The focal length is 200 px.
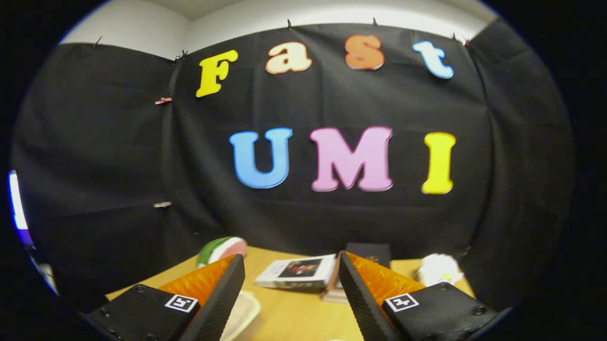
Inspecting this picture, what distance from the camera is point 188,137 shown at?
41.33 inches

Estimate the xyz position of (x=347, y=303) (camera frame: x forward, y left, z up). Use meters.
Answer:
(0.453, -0.138, -0.463)

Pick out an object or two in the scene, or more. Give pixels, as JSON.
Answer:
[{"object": "square black-and-white marker", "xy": [181, 303]}, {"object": "storage box", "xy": [236, 317]}]

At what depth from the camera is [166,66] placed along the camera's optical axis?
105.5 cm

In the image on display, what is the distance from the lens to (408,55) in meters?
0.73

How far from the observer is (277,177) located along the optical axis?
0.94 meters

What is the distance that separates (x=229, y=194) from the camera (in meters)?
1.00

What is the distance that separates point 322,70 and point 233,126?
56.9 centimetres

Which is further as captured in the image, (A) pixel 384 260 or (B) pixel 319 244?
(B) pixel 319 244

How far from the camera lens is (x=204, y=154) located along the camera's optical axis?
3.371ft

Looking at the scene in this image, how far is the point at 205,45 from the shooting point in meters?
1.05

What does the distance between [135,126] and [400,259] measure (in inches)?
70.34

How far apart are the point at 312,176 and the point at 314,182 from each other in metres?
0.03

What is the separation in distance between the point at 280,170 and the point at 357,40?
88.8 centimetres

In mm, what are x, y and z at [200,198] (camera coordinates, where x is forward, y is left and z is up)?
(1080, 634, -196)

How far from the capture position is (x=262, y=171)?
956 millimetres

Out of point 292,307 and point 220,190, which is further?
point 220,190

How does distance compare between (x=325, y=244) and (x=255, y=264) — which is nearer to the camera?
(x=255, y=264)
